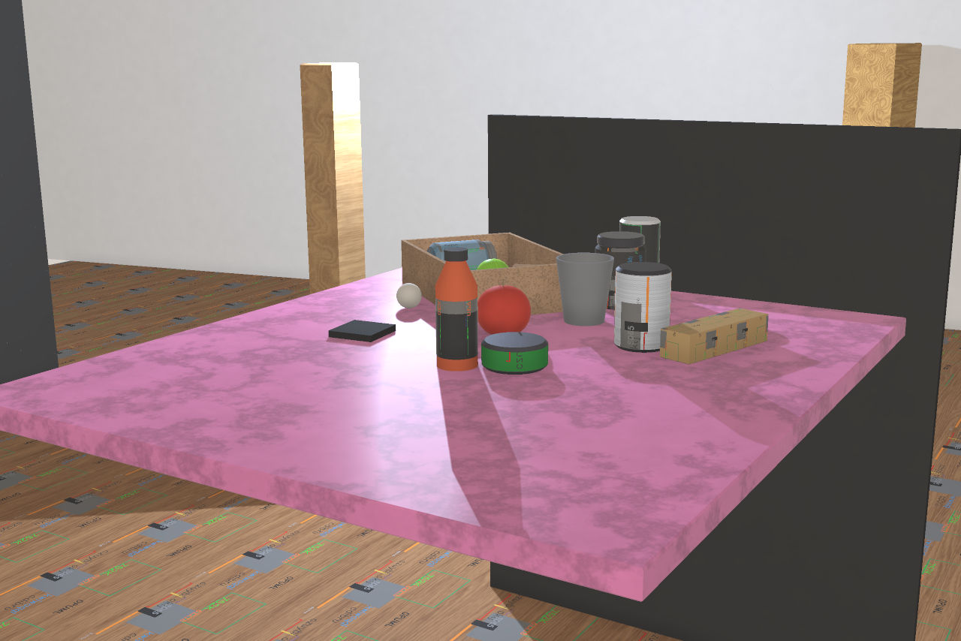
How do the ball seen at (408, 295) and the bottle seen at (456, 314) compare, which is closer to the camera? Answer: bottle
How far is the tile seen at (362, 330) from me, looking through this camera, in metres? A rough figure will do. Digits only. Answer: 1.6
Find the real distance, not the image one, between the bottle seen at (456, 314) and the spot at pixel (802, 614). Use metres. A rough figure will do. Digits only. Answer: 1.1
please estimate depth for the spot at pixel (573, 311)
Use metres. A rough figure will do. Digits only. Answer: 1.6
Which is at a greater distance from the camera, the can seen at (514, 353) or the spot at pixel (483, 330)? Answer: spot at pixel (483, 330)
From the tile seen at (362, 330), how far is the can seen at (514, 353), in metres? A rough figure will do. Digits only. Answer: 0.3
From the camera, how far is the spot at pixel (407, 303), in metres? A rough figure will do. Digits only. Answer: 1.7
